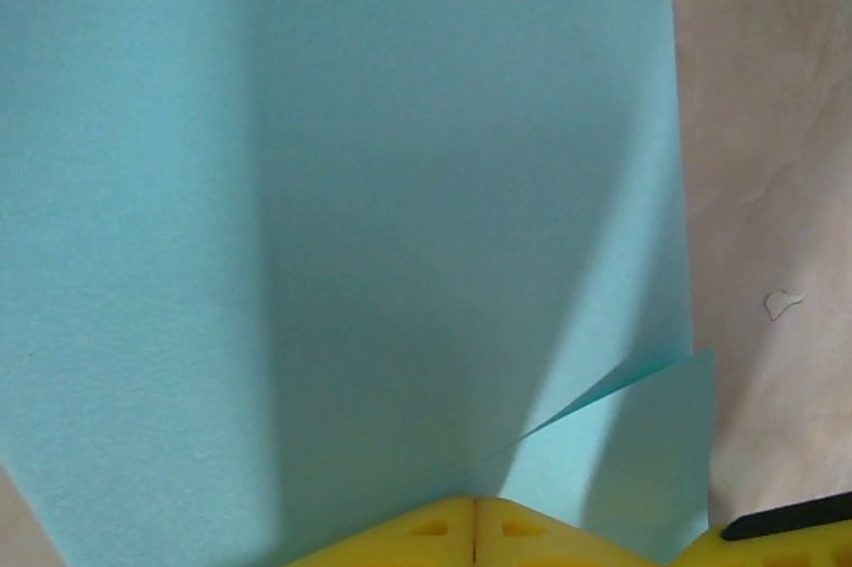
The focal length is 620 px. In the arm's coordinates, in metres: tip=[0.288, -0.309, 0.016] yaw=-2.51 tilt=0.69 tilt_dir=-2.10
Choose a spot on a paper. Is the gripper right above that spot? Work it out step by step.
Paper: pixel (331, 204)
Going straight down, the gripper lands at: (466, 523)
Gap right in the image ~ -0.021 m
Gap up in the image ~ 0.050 m
Image right, in the arm's axes = (cos(yaw), sin(yaw)) = (cos(-2.51), sin(-2.51)) = (-0.807, -0.590)
Image up, in the arm's axes = (-sin(yaw), cos(yaw)) = (0.590, -0.807)
Move = gap right * image right + gap up * image up = -0.021 * (-0.807, -0.590) + 0.050 * (0.590, -0.807) = (0.046, -0.028) m
Target = tip + move = (0.288, -0.309) + (0.046, -0.028) = (0.334, -0.337) m
Distance to move = sqrt(0.046**2 + (-0.028)**2) = 0.054 m
Lined up (within 0.02 m)? 0.054 >= 0.02, so no
